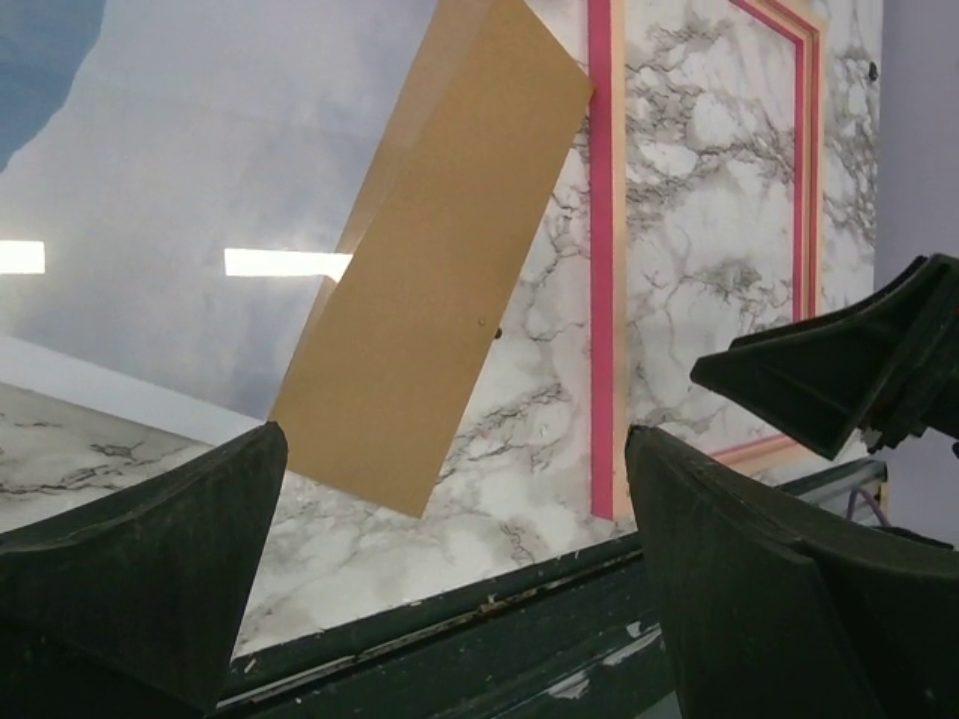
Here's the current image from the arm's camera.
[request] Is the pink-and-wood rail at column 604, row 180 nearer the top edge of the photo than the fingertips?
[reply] Yes.
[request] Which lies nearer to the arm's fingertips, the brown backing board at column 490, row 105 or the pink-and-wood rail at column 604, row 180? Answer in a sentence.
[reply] Pretty sure it's the brown backing board.
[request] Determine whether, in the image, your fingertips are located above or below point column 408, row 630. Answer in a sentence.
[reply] In the image, the fingertips are above point column 408, row 630.
